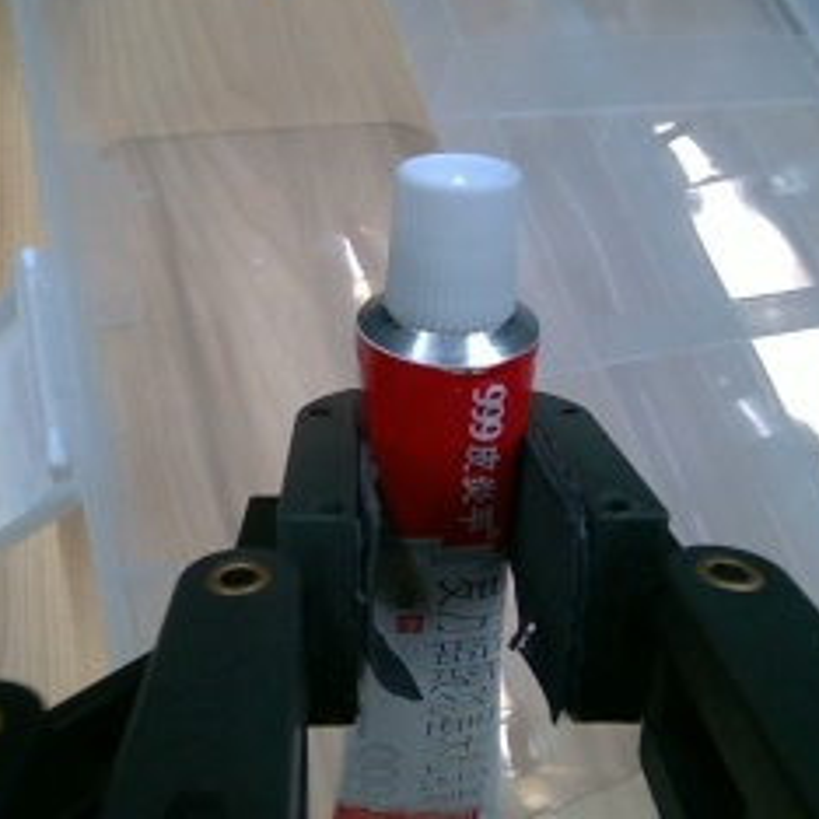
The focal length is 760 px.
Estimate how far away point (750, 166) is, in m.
0.416
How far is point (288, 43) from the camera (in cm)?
38.2
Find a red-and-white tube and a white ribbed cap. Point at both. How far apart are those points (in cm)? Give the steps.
Red-and-white tube: pixel (449, 334), depth ≈ 8.6 cm
White ribbed cap: pixel (453, 239), depth ≈ 8.2 cm
Offset in the image plane ≈ 1.0 cm
Depth offset = 8.6 - 8.2 = 0.4 cm
Straight-line distance = √(offset in the image plane² + depth offset²) = √(1.0² + 0.4²) = 1.1 cm
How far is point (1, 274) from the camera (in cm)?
30.0
